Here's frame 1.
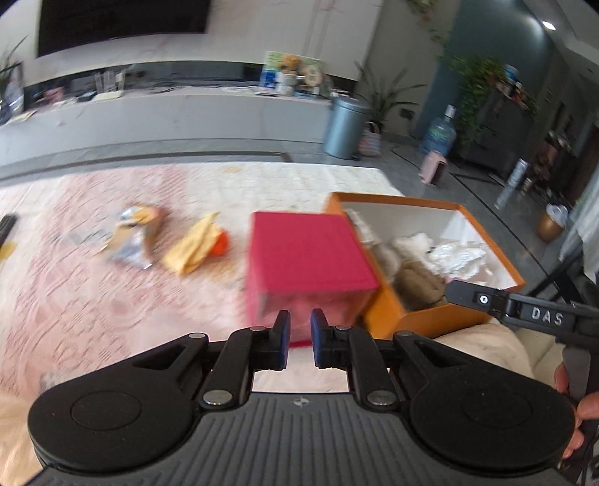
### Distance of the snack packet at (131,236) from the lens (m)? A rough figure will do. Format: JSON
{"value_m": 0.3}

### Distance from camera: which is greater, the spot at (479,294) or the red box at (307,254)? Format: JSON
{"value": "red box at (307,254)"}

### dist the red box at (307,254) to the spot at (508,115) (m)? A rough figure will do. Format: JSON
{"value_m": 3.1}

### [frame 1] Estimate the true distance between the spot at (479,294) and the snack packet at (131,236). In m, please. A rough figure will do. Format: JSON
{"value_m": 0.4}

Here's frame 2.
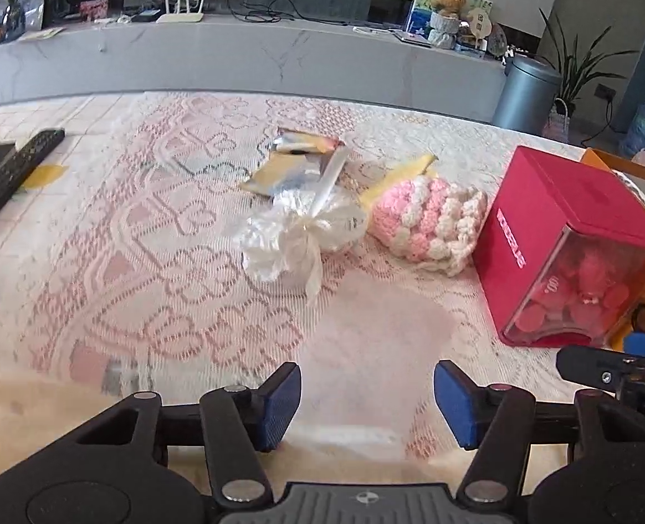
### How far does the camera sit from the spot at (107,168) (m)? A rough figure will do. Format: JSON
{"value_m": 0.4}

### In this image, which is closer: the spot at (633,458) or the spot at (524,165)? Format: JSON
{"value": "spot at (633,458)"}

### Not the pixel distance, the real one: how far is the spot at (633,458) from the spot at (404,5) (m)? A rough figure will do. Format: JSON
{"value_m": 2.0}

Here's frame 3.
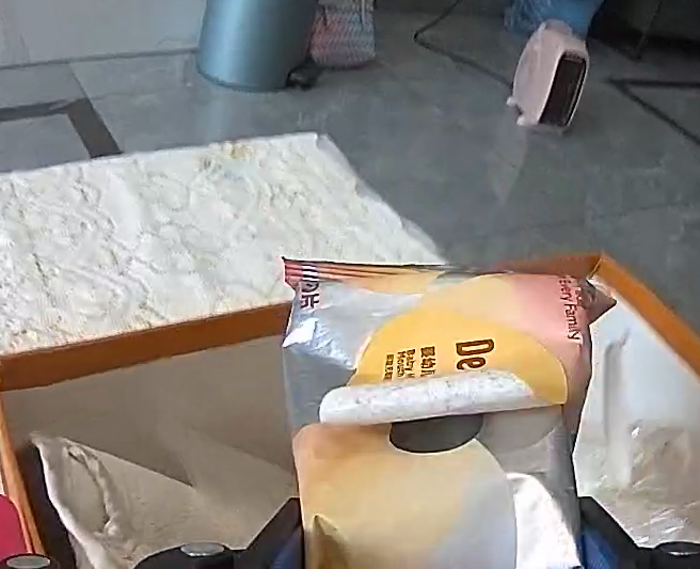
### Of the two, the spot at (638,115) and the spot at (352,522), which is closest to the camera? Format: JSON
{"value": "spot at (352,522)"}

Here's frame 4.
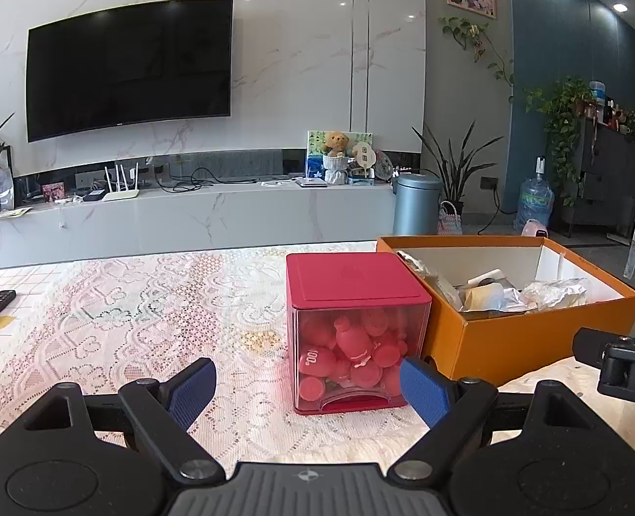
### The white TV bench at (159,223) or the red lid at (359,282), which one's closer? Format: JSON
{"value": "red lid"}

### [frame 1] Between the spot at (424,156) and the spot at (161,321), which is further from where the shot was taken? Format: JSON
{"value": "spot at (424,156)"}

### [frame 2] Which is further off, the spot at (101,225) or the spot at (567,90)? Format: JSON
{"value": "spot at (567,90)"}

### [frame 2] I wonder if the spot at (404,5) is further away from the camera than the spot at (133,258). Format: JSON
{"value": true}

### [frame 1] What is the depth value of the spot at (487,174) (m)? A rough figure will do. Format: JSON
{"value_m": 2.6}

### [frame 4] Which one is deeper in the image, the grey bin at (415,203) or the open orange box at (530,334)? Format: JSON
{"value": "grey bin"}

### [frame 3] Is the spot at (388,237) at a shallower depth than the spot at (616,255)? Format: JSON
{"value": true}

